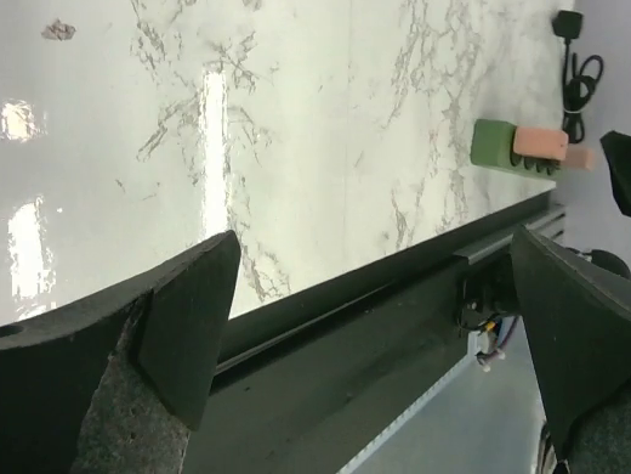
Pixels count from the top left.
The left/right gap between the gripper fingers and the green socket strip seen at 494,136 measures 11 centimeters right.
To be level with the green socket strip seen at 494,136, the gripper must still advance 25 centimeters.
